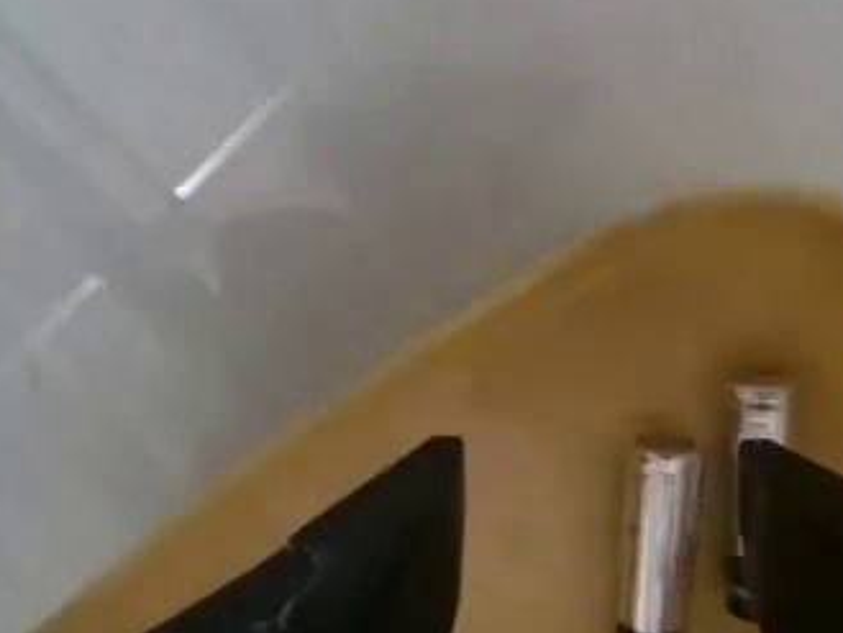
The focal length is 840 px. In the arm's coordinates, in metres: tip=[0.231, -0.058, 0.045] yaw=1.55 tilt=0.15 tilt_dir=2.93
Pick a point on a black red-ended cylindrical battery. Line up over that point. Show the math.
Black red-ended cylindrical battery: at (662, 477)
Going straight down, the gripper lands at: (566, 361)
Gap right in the image ≈ 0.017 m
Gap up in the image ≈ -0.019 m
Image right, in the arm's axes = (cos(yaw), sin(yaw)) = (cos(1.55), sin(1.55)) = (0.021, 1.000)
Image up, in the arm's axes = (-sin(yaw), cos(yaw)) = (-1.000, 0.021)
Move = gap right × image right + gap up × image up = 0.017 × (0.021, 1.000) + (-0.019) × (-1.000, 0.021) = (0.019, 0.017) m
Goal = tip + move = (0.231, -0.058) + (0.019, 0.017) = (0.250, -0.041) m
Length of the move = √(0.019² + 0.017²) = 0.025 m
Lined up before the move (within 0.02 m)? 0.025 ≥ 0.02, so no
